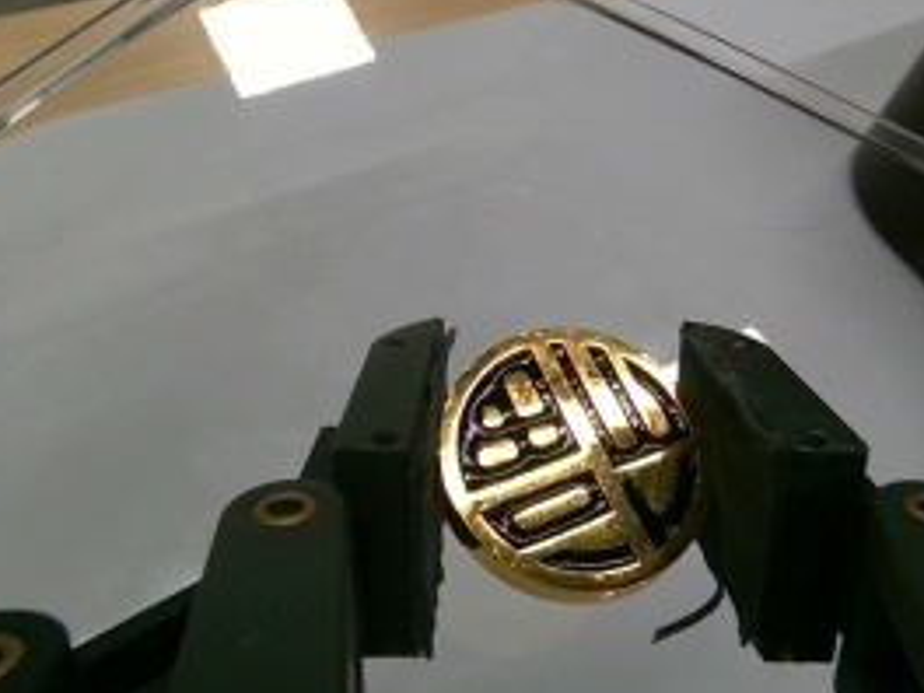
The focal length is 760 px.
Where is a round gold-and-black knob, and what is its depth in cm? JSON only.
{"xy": [568, 463], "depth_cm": 9.1}
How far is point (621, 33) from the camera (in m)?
0.309
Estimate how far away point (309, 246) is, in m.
0.233
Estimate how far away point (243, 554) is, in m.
0.063
